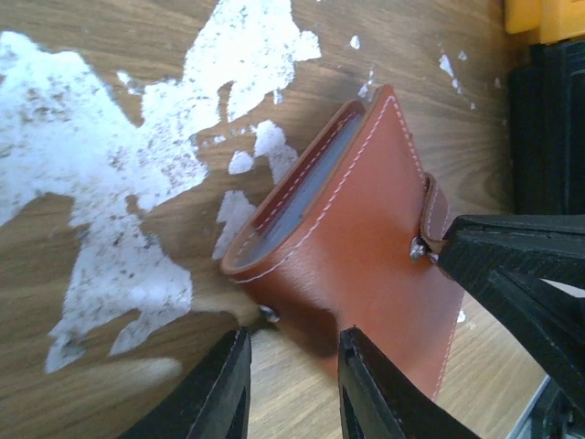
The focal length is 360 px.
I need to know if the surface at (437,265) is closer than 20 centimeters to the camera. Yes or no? yes
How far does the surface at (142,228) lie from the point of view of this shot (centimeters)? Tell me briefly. About 7.8 centimeters from the camera.
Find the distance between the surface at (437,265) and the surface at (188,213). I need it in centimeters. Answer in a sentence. I'd say 8.8 centimeters.
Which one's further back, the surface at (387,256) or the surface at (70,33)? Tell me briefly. Looks like the surface at (387,256).
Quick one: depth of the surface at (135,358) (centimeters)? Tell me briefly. 7.9 centimeters from the camera.
